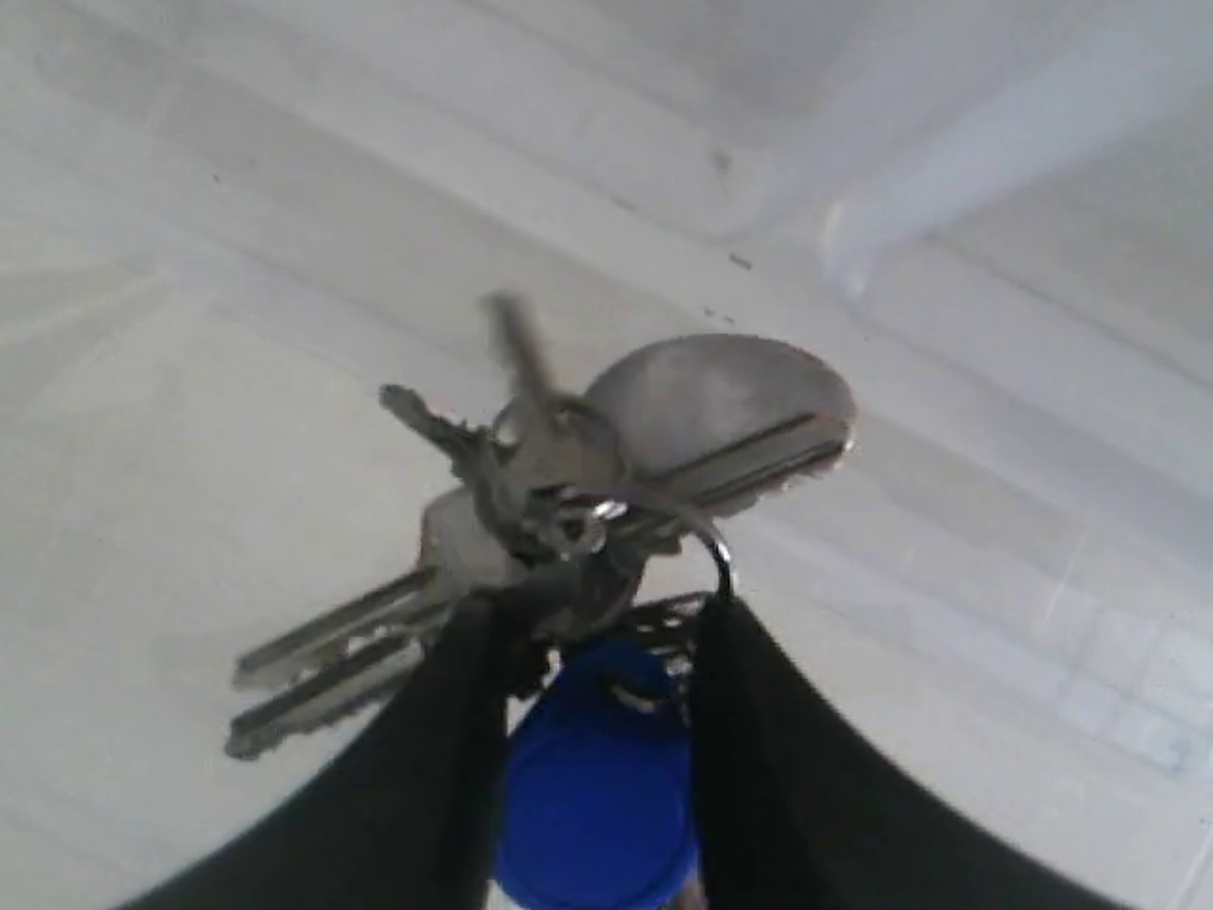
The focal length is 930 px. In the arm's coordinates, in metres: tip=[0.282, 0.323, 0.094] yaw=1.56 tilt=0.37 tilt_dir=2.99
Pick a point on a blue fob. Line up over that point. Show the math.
Blue fob: at (597, 799)
Where the gripper would land: (599, 661)
Offset right in the image ~ -0.001 m
Offset up in the image ~ -0.011 m
Image right, in the arm's axes = (cos(yaw), sin(yaw)) = (cos(1.56), sin(1.56)) = (0.011, 1.000)
Image up, in the arm's axes = (-sin(yaw), cos(yaw)) = (-1.000, 0.011)
Move = offset right * image right + offset up * image up = -0.001 * (0.011, 1.000) + (-0.011) * (-1.000, 0.011) = (0.011, -0.001) m
Goal = tip + move = (0.282, 0.323) + (0.011, -0.001) = (0.293, 0.322) m
Distance to move = sqrt(0.011**2 + (-0.001)**2) = 0.011 m
Lined up before the move (within 0.02 m)? 0.011 < 0.02, so yes
